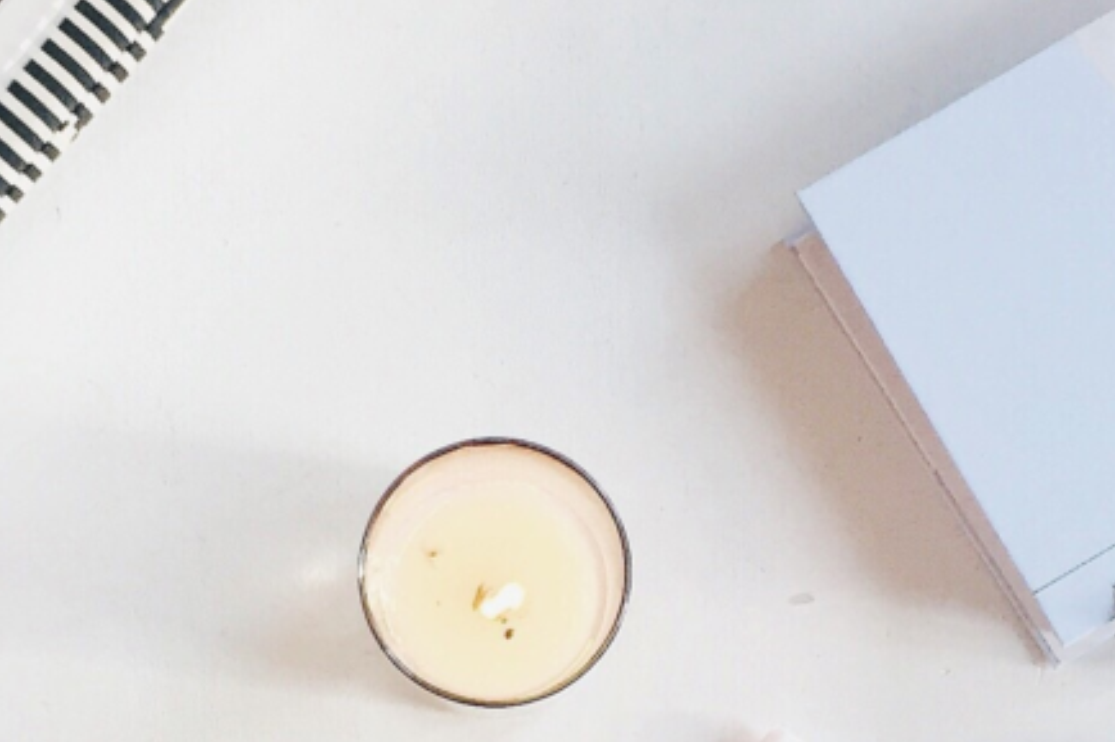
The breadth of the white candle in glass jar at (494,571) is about 88 mm.
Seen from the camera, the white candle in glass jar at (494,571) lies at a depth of 1035 mm.
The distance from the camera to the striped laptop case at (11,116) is 1013 mm.
